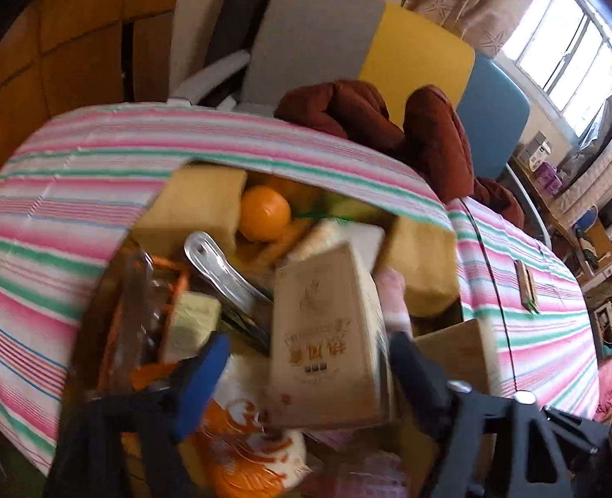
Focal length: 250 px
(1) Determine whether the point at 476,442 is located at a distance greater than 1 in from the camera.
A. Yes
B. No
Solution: A
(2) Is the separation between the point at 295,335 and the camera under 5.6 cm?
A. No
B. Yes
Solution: A
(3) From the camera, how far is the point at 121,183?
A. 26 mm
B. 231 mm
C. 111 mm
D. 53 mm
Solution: B
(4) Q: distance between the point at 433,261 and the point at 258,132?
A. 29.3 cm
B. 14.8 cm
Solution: A
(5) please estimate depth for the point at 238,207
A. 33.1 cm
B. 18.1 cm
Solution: B
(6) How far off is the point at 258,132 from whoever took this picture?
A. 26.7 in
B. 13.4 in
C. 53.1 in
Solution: B
